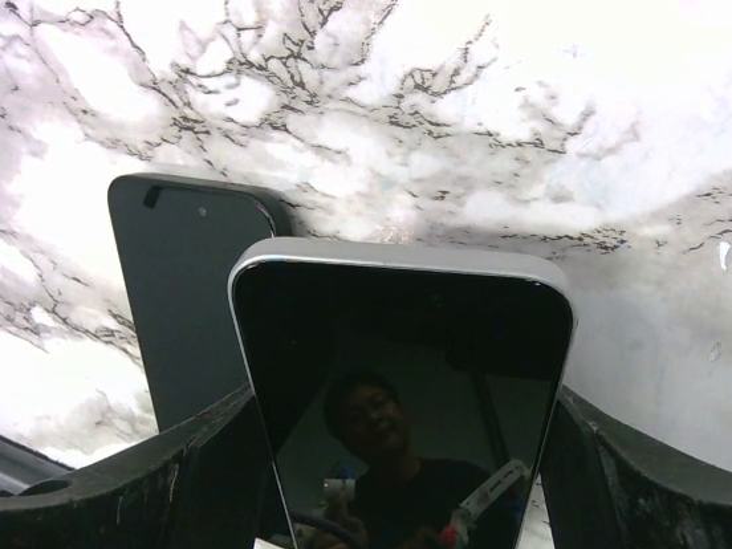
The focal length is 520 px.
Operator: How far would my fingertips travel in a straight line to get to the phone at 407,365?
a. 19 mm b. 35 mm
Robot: b
